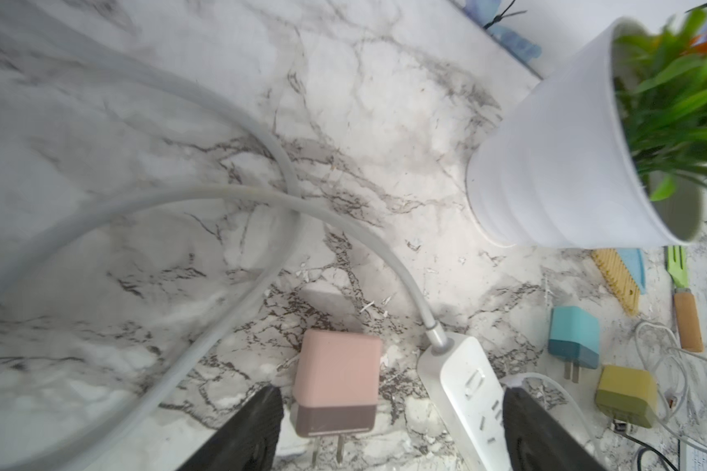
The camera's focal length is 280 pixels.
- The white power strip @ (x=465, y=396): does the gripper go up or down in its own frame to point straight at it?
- Down.
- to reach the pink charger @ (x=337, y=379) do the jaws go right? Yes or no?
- No.
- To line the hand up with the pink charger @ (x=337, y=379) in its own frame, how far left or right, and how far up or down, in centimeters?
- Left 2.7 cm, down 3.5 cm.
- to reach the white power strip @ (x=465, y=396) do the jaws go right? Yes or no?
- Yes.
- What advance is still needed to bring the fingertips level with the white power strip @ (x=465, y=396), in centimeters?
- About 5.6 cm.
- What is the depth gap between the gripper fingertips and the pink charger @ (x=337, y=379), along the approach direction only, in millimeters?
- About 34 mm.
